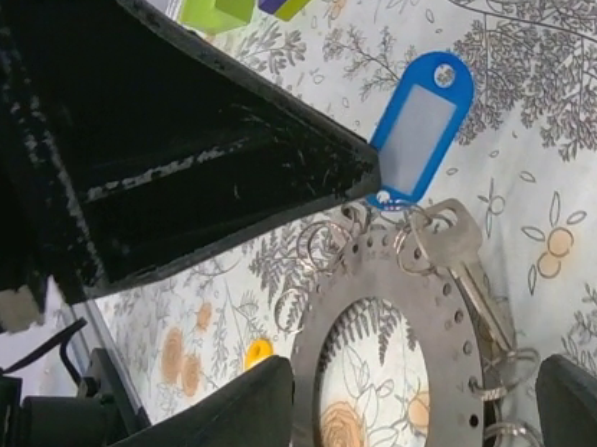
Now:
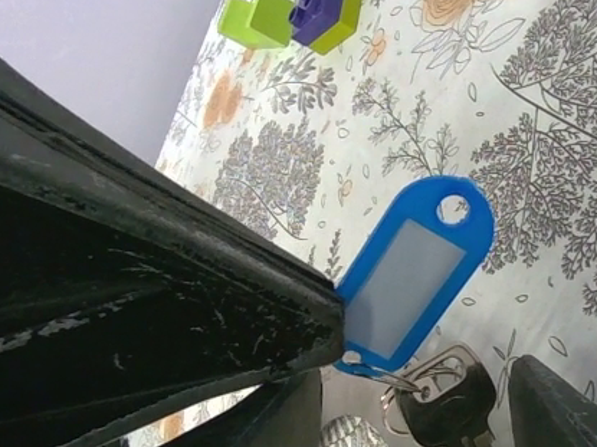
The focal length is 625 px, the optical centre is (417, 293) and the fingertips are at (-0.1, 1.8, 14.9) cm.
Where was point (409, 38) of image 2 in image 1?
out of view
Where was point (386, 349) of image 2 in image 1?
[408, 185]
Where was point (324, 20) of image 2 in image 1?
out of view
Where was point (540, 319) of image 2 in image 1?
[510, 164]
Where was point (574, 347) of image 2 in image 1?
[539, 173]
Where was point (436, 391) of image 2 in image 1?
[441, 227]
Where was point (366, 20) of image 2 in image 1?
out of view
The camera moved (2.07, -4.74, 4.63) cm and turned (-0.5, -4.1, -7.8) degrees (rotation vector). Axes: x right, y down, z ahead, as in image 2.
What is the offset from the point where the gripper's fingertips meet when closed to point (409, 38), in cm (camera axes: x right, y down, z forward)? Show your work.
In image 1: out of view, so can't triangulate
Depth ~ 25.7 cm
Right of the camera = (x - centre x) * depth / focal length = (409 - 417) * 25.7 / 625 = -0.3 cm
Down from the camera = (y - centre y) * depth / focal length = (38 - 293) * 25.7 / 625 = -10.5 cm
From the fingertips = (right, down, depth) - fingertips = (-0.3, -10.5, 25.7) - (-0.1, 1.8, 14.9) = (-0.2, -12.3, 10.8) cm
Is that point where the fingertips would close? no
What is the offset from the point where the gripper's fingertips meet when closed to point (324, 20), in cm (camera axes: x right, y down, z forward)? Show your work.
In image 1: out of view, so can't triangulate
Depth ~ 29.7 cm
Right of the camera ~ -4.5 cm
Down from the camera ~ -13.1 cm
From the fingertips = (right, down, depth) - fingertips = (-4.5, -13.1, 29.7) - (-0.1, 1.8, 14.9) = (-4.4, -14.9, 14.8) cm
Is that point where the fingertips would close? no
